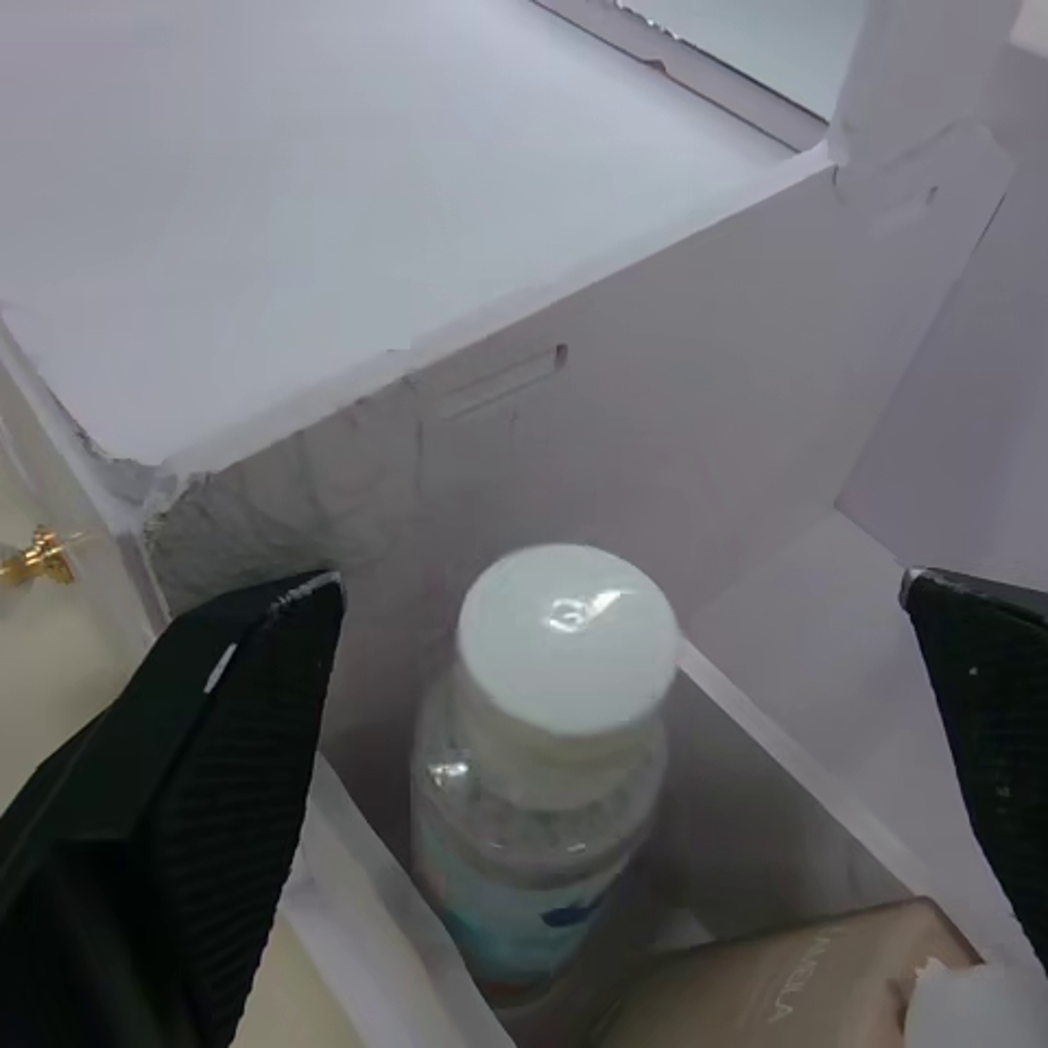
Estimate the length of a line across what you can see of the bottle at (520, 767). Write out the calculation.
Physical size ≈ 2.9 cm
Edge pixels: (418, 737), (654, 808)
Apparent size = √((654 − 418)² + (808 − 737)²) = 246 px
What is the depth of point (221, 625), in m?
0.077
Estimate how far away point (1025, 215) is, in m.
0.178
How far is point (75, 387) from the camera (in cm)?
9.6
